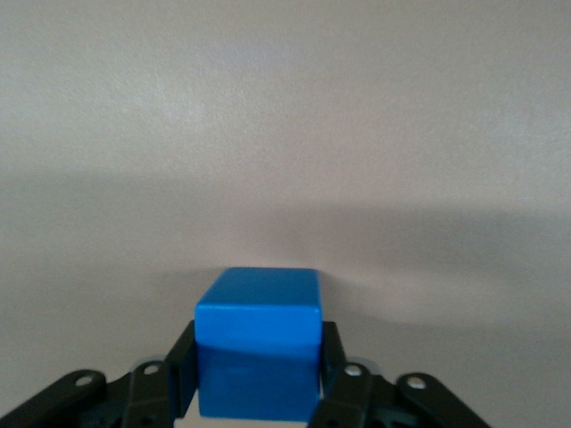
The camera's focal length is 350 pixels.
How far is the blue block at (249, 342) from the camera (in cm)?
13.7
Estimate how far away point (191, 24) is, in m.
0.16
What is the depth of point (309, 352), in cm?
13.2
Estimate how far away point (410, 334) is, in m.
0.17
